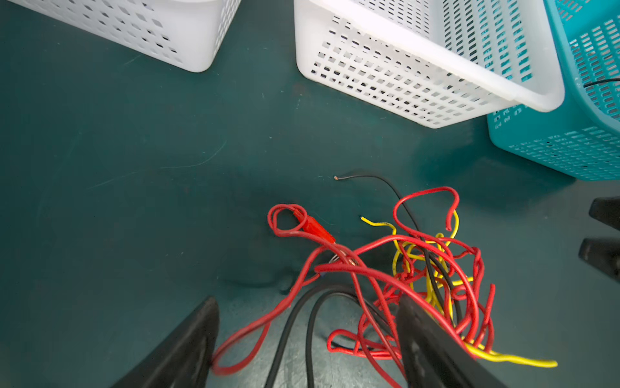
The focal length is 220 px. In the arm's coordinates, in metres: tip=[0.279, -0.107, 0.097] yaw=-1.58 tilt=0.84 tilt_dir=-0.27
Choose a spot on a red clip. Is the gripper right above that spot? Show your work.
Red clip: pixel (313, 228)
Going straight down, the gripper lands at: (274, 293)
Offset right in the picture ≈ 0.032 m
Offset up in the picture ≈ 0.049 m
Picture right, in the arm's axes = (cos(yaw), sin(yaw)) = (cos(-1.58), sin(-1.58)) = (-0.009, -1.000)
Picture up, in the arm's axes = (-sin(yaw), cos(yaw)) = (1.000, -0.009)
Move = offset right · picture right + offset up · picture up = 0.032 · (-0.009, -1.000) + 0.049 · (1.000, -0.009) = (0.049, -0.032) m
Target = tip + move = (0.279, -0.107) + (0.049, -0.032) = (0.328, -0.139) m
Length of the move = √(0.049² + (-0.032)²) = 0.059 m
Lined up (within 0.02 m)? 0.059 ≥ 0.02, so no
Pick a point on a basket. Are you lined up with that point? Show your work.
Basket: pixel (175, 30)
Going straight down, the gripper lands at: (274, 293)
Offset right in the picture ≈ -0.086 m
Offset up in the picture ≈ 0.166 m
Picture right, in the arm's axes = (cos(yaw), sin(yaw)) = (cos(-1.58), sin(-1.58)) = (-0.009, -1.000)
Picture up, in the arm's axes = (-sin(yaw), cos(yaw)) = (1.000, -0.009)
Move = offset right · picture right + offset up · picture up = -0.086 · (-0.009, -1.000) + 0.166 · (1.000, -0.009) = (0.167, 0.085) m
Target = tip + move = (0.279, -0.107) + (0.167, 0.085) = (0.446, -0.022) m
Length of the move = √(0.167² + 0.085²) = 0.187 m
Lined up (within 0.02 m)? 0.187 ≥ 0.02, so no
